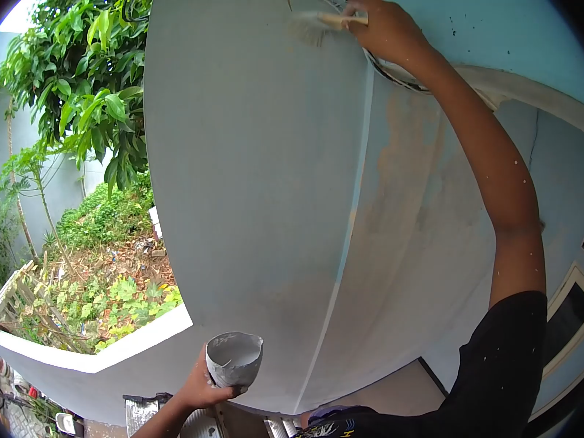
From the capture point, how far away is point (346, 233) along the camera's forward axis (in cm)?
54.4

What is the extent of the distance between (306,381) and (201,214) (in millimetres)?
1141

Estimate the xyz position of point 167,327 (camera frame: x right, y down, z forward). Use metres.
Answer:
(-0.393, 0.344, 0.570)

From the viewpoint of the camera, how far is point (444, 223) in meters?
0.706

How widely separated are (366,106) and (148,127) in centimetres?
40.5

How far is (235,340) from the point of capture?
339mm

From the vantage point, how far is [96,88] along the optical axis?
3.672 feet

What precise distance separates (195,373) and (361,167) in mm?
518

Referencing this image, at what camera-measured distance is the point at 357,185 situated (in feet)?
1.571

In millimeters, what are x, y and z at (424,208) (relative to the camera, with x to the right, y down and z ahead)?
(414, -34, 617)

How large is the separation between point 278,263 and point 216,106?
0.368 metres

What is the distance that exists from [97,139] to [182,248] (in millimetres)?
1061

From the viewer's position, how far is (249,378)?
0.292 m

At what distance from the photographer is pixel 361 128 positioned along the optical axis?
0.422m

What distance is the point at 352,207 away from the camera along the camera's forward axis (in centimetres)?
50.9

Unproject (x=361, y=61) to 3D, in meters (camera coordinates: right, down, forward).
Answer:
(0.139, -0.306, 0.344)

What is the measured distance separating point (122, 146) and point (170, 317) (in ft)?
3.372

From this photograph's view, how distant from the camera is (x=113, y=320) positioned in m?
0.868
